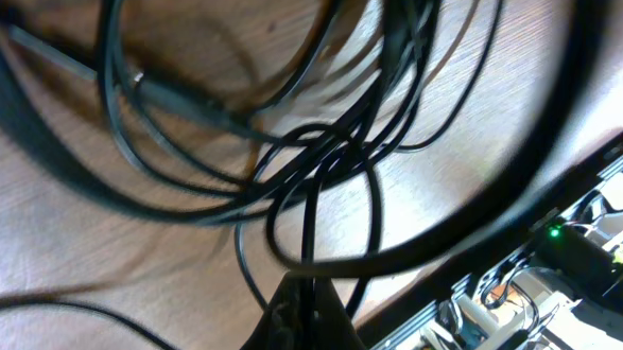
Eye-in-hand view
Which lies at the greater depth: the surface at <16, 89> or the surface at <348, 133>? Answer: The surface at <348, 133>
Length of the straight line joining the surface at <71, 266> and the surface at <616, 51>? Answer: Around 37.0 centimeters
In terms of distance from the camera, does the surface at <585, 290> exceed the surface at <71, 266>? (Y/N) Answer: Y
